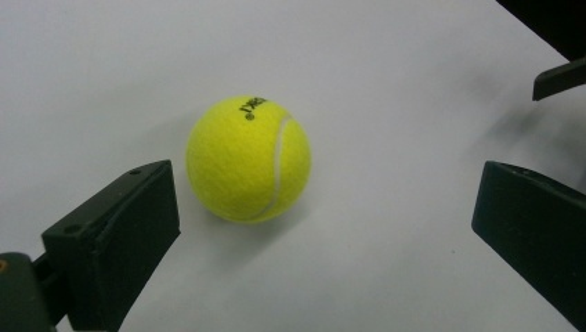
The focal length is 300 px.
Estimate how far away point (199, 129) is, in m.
0.142
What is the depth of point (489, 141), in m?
0.278
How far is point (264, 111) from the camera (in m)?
0.141
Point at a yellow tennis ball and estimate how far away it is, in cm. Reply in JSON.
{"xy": [249, 159], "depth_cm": 13.1}
